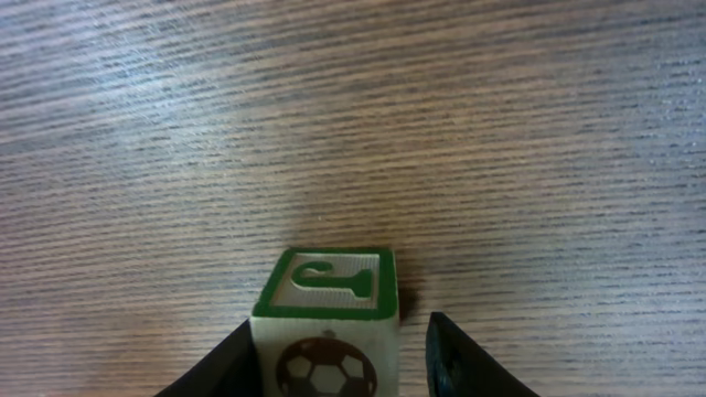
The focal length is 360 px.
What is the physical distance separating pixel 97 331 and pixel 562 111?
15.1 centimetres

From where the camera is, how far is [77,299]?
0.373ft

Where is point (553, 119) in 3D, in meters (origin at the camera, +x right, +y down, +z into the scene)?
(0.047, -0.018, 0.082)

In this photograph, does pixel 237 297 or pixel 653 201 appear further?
pixel 237 297

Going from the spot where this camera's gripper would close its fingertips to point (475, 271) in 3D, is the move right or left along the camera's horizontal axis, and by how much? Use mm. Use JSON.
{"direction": "right", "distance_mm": 34}

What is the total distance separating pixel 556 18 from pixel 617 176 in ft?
0.13

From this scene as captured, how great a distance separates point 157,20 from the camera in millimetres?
83

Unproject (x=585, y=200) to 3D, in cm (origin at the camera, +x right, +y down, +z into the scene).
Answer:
(5.8, 0.1, 8.7)

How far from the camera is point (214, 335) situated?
0.11 meters

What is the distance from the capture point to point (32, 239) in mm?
108

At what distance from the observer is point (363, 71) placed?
8.2 cm

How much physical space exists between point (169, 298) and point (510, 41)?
116 millimetres

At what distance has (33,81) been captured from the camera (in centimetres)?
9.1

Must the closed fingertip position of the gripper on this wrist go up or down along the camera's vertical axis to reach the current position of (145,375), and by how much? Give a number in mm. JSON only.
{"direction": "down", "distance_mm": 26}

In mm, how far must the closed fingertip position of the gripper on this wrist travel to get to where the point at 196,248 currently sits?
49

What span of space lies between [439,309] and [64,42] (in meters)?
0.12

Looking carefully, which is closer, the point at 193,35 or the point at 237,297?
the point at 193,35

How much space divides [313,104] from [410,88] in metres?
0.02

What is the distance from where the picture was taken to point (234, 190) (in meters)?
0.10

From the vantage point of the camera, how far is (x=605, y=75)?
0.254 ft

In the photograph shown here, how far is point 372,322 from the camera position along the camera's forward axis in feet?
0.23

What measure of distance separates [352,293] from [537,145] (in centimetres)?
5.5

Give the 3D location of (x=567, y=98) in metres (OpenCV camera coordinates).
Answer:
(0.049, -0.022, 0.080)

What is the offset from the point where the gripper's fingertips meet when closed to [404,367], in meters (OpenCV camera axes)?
(0.017, 0.017, 0.015)
